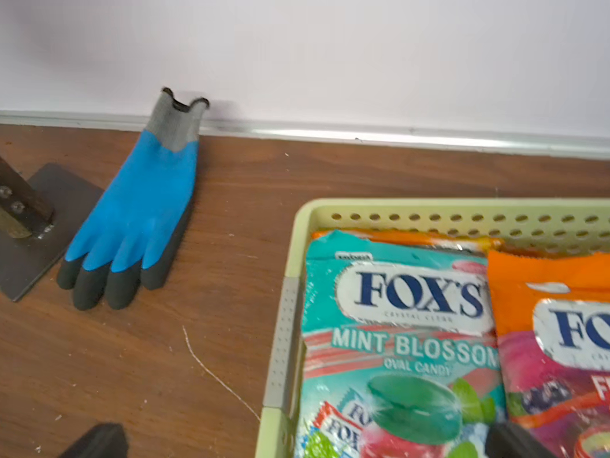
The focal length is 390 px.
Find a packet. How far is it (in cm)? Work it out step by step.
Pixel: (400, 400)
Edge pixels: (301, 388), (503, 408)
Apparent size = sqrt((503 - 301)^2 + (408 - 388)^2) = 203 px
Physical size ≈ 11.3 cm
Depth = focal length * physical size / apparent size = 390 * 11.3 / 203 = 21.7 cm
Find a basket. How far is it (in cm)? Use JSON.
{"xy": [566, 226], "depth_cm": 28.5}
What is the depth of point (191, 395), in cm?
32.7
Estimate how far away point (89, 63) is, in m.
0.500
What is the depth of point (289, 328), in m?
0.257
